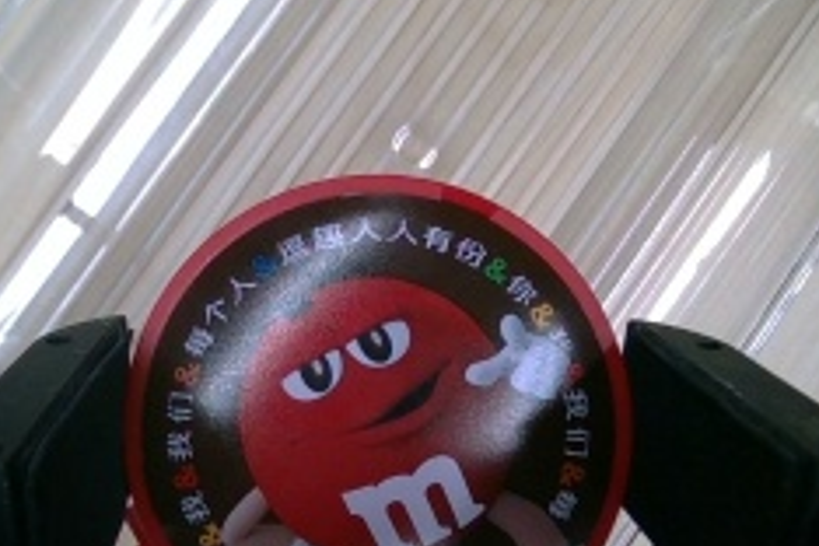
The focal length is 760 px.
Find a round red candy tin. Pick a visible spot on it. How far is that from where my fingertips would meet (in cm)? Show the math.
Where the fingertips would meet: pixel (393, 384), depth ≈ 11.2 cm
Round red candy tin: pixel (379, 442), depth ≈ 8.6 cm
Forward = object depth - fingertip depth = 8.6 - 11.2 = -2.6 cm
Right of the fingertips ≈ -0.4 cm
Down from the fingertips ≈ 0.6 cm
Distance = sqrt(forward^2 + right^2 + down^2) = sqrt((-2.6)^2 + (-0.4)^2 + 0.6^2) = 2.7 cm
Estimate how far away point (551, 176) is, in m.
0.23
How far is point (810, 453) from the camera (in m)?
0.07
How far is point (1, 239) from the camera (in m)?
0.22
